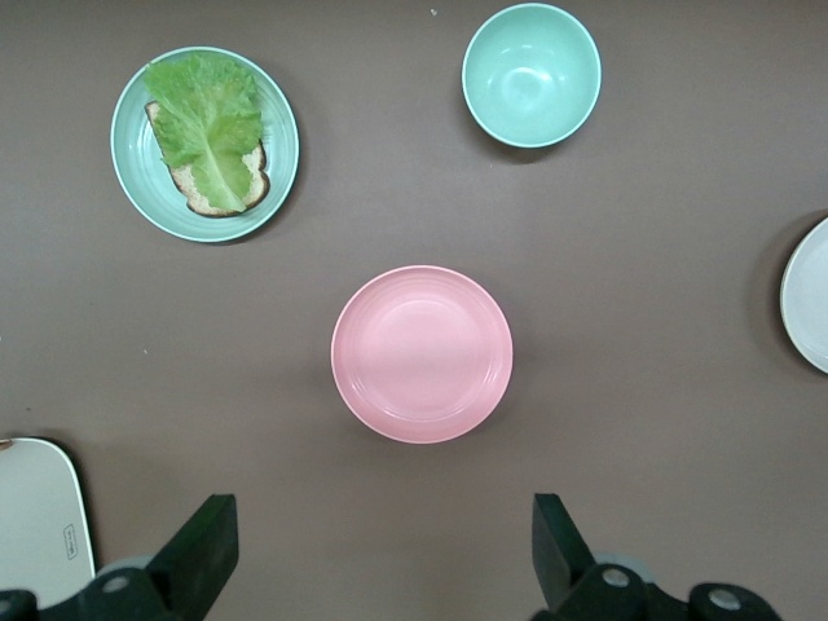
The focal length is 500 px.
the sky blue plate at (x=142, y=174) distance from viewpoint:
54cm
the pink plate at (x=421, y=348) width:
20cm
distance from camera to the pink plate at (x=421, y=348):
57cm
